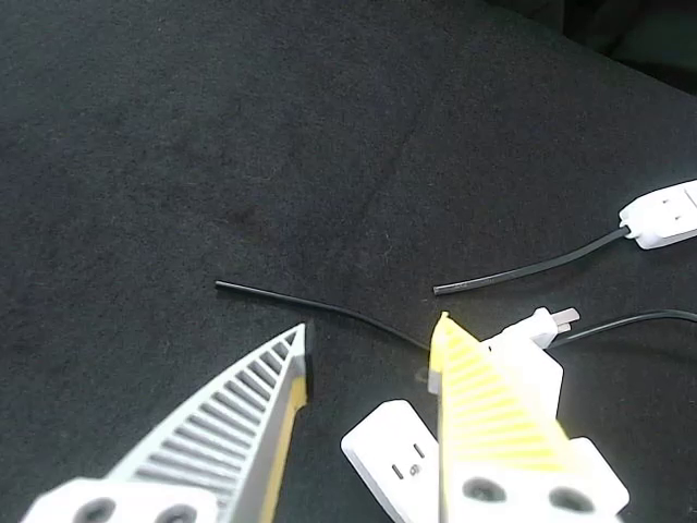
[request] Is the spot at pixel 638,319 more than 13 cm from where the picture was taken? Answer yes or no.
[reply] Yes.
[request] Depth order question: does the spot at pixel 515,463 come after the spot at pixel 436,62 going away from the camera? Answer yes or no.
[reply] No.
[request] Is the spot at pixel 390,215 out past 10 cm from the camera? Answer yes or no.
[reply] Yes.
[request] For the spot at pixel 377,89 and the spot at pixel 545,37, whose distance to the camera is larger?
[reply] The spot at pixel 545,37.
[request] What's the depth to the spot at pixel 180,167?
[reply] 25 cm.
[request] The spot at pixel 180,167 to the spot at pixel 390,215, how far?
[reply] 11 cm.
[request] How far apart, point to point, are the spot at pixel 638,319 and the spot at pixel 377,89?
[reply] 20 cm.
